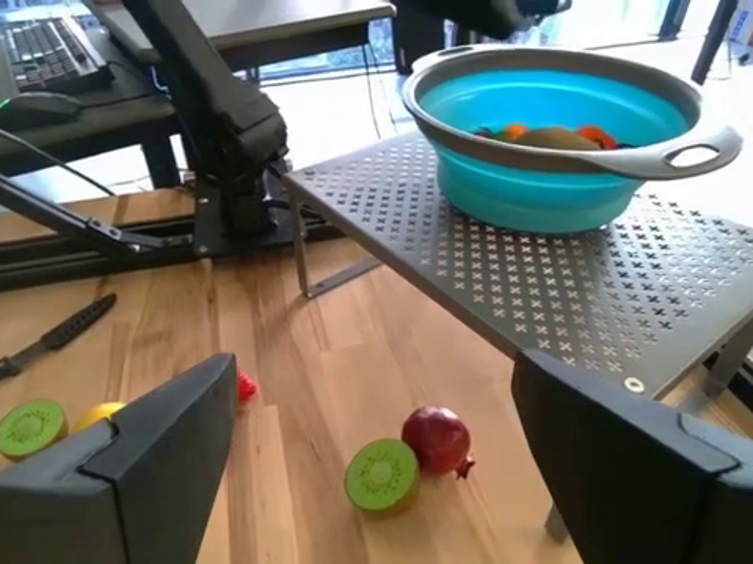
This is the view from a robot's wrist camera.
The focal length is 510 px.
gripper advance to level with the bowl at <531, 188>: 209 mm
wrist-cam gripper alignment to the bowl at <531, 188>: Right: 106 mm / up: 1 mm
